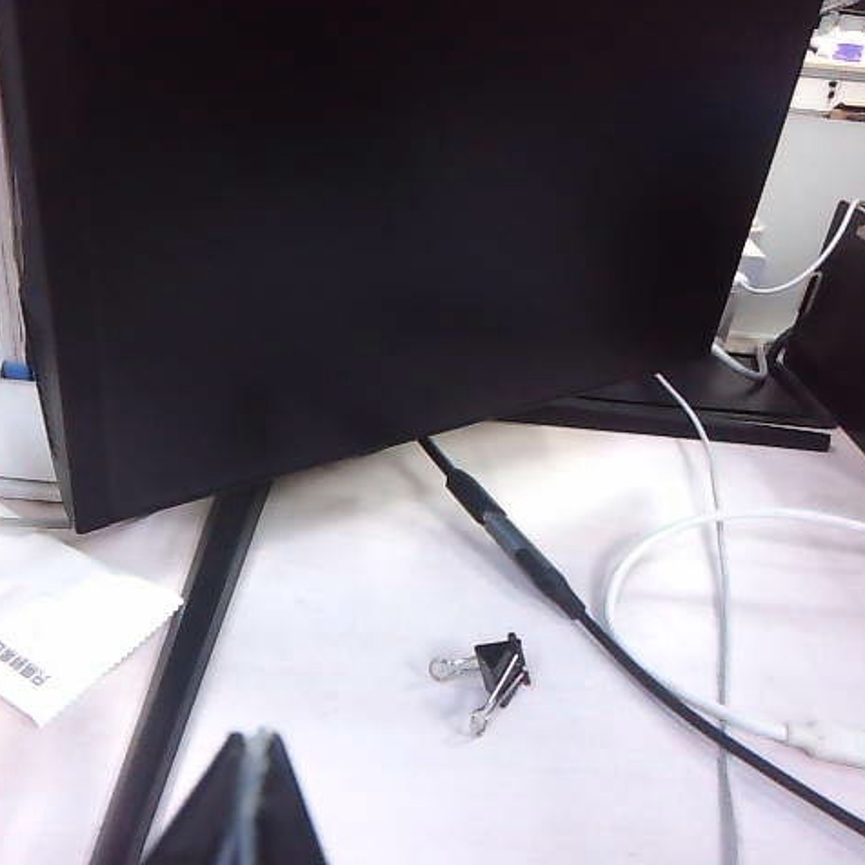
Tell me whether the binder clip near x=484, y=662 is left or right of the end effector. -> Right, that's it.
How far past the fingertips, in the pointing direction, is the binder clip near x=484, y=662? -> It's 15.6 centimeters.
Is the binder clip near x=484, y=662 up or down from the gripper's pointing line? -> The gripper should go down.
